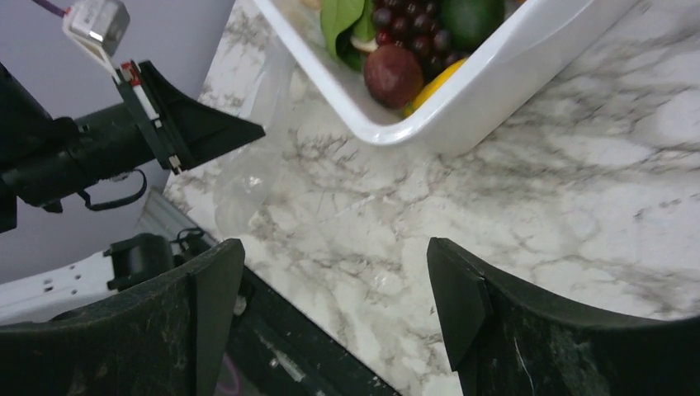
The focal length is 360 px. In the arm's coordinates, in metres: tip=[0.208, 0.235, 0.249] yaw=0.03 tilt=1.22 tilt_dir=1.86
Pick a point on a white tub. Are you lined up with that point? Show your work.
White tub: pixel (552, 28)
Where the gripper would land if lowered vertically: (489, 270)
Gap right in the image ≈ 0.087 m
Gap up in the image ≈ 0.142 m
Image right, in the arm's axes = (cos(yaw), sin(yaw)) = (cos(0.03), sin(0.03)) = (1.000, 0.030)
Image up, in the arm's axes = (-sin(yaw), cos(yaw)) = (-0.030, 1.000)
Move = gap right × image right + gap up × image up = 0.087 × (1.000, 0.030) + 0.142 × (-0.030, 1.000) = (0.083, 0.145) m
Target = tip + move = (0.208, 0.235) + (0.083, 0.145) = (0.291, 0.380) m
Distance to move = √(0.083² + 0.145²) = 0.167 m
Lined up (within 0.02 m)? 0.167 ≥ 0.02, so no
